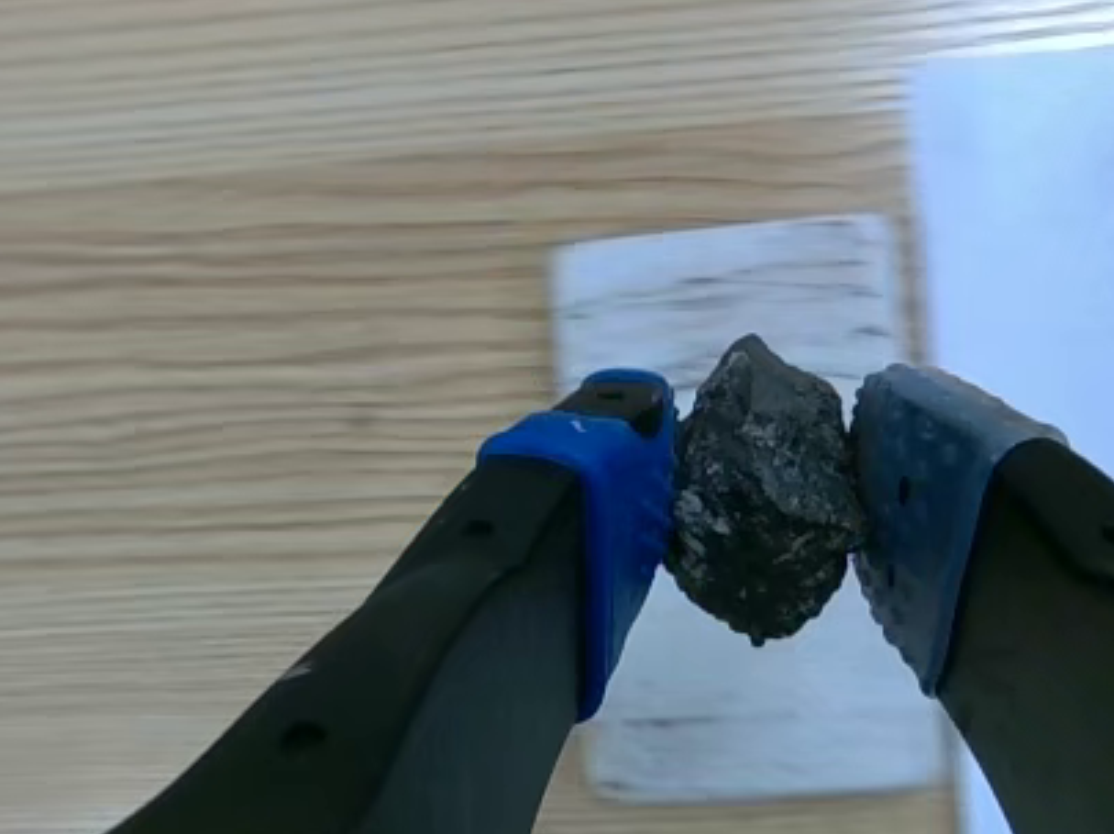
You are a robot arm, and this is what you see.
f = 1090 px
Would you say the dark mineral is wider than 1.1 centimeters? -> Yes.
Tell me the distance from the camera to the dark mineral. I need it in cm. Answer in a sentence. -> The estimated depth of the dark mineral from the camera is 13 centimeters.
